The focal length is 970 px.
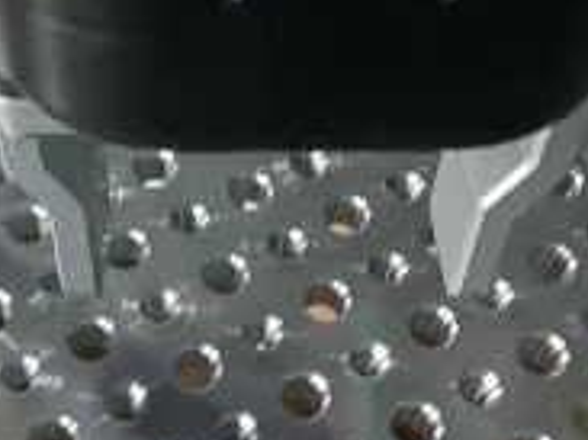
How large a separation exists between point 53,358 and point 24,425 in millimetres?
13

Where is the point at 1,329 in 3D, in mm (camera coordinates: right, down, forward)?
(-56, 21, 182)

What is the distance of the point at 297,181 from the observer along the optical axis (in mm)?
199

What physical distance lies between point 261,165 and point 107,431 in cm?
6.4

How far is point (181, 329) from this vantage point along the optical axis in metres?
0.18

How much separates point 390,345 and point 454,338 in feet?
0.04

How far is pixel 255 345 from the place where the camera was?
0.588 ft

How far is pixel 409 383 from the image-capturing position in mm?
178

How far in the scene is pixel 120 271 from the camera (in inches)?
7.23

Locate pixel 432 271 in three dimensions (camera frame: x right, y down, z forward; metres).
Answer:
(0.026, 0.010, 0.191)

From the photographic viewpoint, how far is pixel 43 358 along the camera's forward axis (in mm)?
173

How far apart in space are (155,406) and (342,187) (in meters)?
0.06

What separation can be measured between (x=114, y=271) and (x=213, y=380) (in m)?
0.03

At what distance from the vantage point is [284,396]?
6.90 inches

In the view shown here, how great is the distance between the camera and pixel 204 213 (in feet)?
0.63

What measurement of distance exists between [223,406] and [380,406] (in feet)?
0.09

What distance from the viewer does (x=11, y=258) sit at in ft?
0.60

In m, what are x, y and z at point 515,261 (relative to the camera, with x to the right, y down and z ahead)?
(0.043, 0.008, 0.194)
